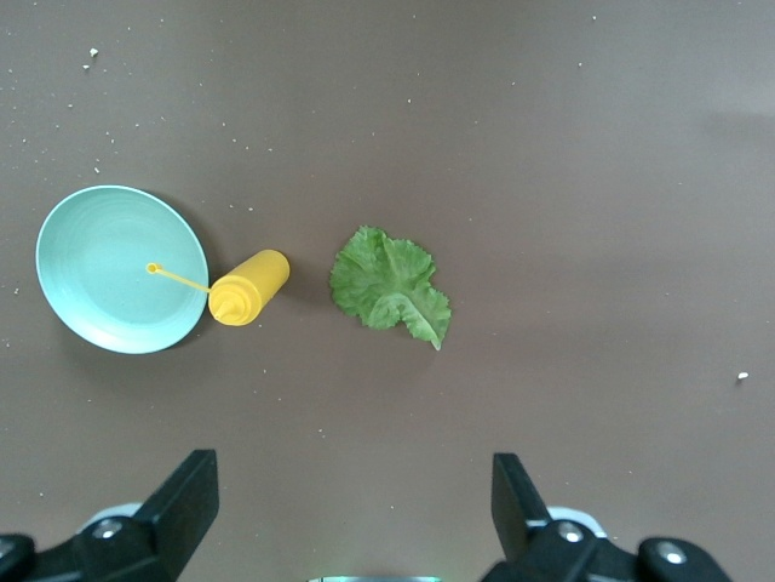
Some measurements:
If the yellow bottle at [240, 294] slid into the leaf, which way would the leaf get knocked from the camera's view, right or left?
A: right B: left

A

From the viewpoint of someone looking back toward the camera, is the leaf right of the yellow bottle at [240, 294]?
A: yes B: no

B

